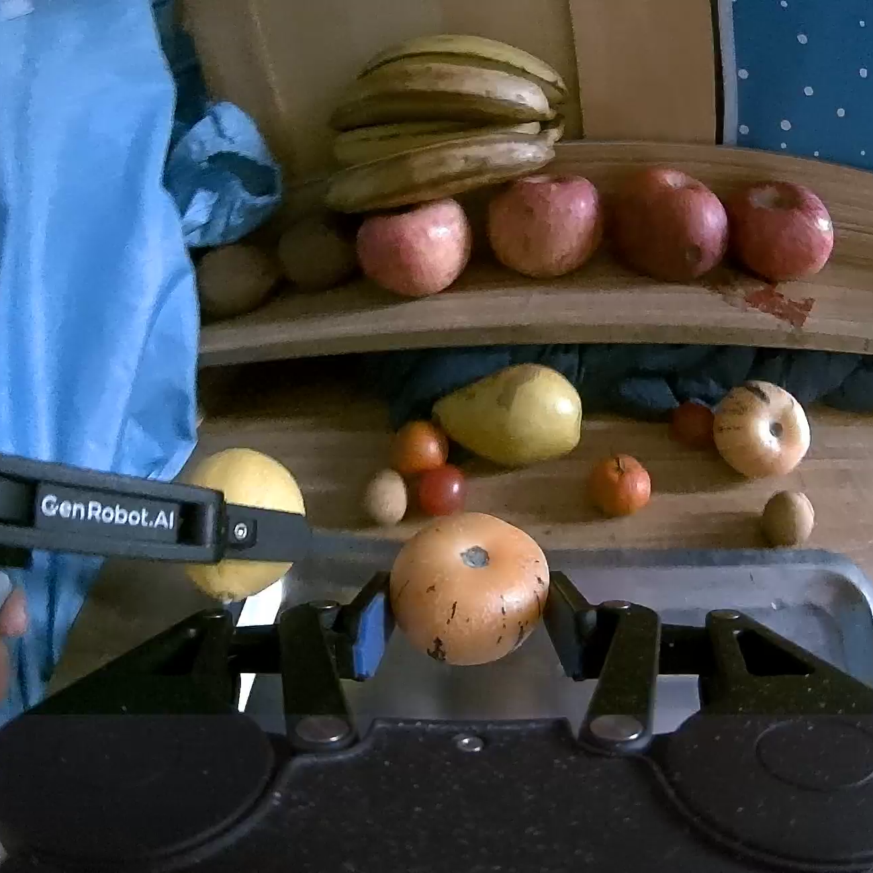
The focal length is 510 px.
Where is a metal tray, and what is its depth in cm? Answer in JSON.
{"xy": [820, 598], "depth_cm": 18.1}
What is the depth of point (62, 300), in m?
0.212
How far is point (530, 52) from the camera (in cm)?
22.8
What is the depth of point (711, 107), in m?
0.227
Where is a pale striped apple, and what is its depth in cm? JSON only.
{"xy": [760, 430], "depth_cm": 21.4}
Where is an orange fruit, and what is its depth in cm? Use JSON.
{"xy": [468, 588], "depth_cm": 12.1}
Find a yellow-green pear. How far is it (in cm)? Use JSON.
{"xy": [515, 414], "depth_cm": 23.5}
